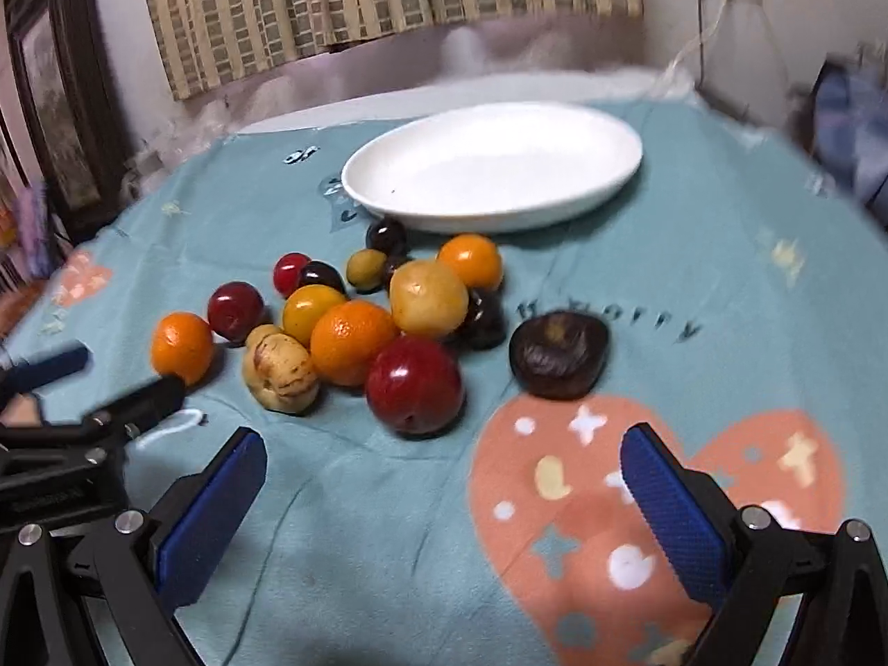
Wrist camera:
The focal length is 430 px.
**Question:** Which horizontal direction in the frame leads the dark wrinkled fruit at <559, 354> to the red plum at <415, 386>?
**Answer:** left

**Question:** In camera terms, the target is the red plum at <415, 386>: what left/right, up/down and forward/back move should the big orange at <181, 345> make to get there? Give it in inches.
**Answer:** 5.6 to the right, 0.4 down and 1.8 back

**Question:** Which way across the photo must the empty white plate at <493, 167> be dragged so that it reaches the big orange at <181, 345>? Answer right or left.
**Answer:** left

**Question:** Is the dark wrinkled fruit at <559, 354> too wide to fit in a gripper that opens to 4.2 in? True or false?
**Answer:** False

**Question:** Is the red plum at <415, 386> too wide relative to a 1 in gripper opening? True or false?
**Answer:** True

